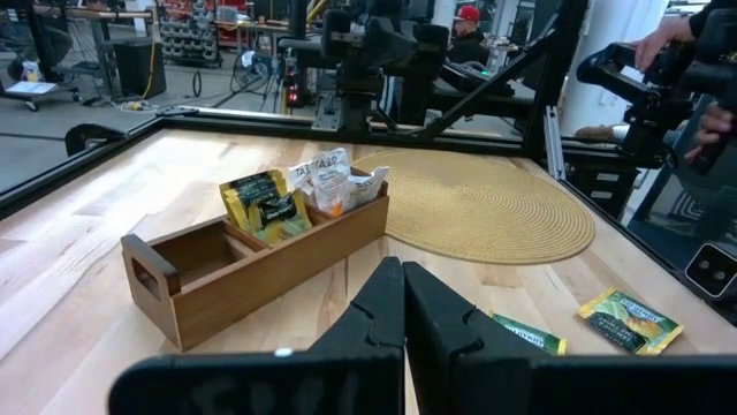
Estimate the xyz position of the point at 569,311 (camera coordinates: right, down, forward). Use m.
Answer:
(0.177, 0.090, 0.331)

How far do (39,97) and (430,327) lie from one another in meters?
3.900

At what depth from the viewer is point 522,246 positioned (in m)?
0.424

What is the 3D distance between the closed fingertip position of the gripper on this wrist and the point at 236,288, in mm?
202

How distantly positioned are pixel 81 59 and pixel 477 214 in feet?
14.004

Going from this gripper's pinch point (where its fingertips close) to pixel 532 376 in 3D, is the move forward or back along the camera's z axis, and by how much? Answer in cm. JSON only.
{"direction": "back", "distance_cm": 7.2}

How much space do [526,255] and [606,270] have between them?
0.082 m

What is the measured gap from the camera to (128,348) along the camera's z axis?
0.828ft

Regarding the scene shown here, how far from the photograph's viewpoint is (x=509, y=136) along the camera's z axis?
2.508ft

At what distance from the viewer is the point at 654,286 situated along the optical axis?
0.375 m

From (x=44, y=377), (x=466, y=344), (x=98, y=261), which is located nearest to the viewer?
(x=466, y=344)

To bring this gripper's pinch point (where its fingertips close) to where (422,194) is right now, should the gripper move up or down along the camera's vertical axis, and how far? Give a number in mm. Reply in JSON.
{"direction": "up", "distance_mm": 42}

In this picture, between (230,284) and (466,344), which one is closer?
(466,344)

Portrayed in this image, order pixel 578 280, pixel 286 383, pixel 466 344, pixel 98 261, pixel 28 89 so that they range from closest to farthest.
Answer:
1. pixel 286 383
2. pixel 466 344
3. pixel 98 261
4. pixel 578 280
5. pixel 28 89

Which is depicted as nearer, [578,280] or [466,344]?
[466,344]

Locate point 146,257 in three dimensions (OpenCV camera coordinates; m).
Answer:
(-0.147, 0.030, 0.242)

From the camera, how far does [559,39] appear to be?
25.58 inches

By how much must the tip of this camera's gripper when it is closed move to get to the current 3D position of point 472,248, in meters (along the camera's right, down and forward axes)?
(0.102, 0.022, 0.302)

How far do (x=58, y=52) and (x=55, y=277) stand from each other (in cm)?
405.3

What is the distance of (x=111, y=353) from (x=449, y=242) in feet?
1.041

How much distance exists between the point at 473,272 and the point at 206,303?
24.3 cm

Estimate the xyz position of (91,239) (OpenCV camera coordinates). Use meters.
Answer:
(-0.270, 0.027, 0.356)

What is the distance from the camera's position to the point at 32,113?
8.368 ft

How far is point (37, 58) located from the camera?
3137mm

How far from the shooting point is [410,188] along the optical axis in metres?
0.529

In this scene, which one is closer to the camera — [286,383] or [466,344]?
[286,383]

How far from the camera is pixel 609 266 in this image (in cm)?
39.9
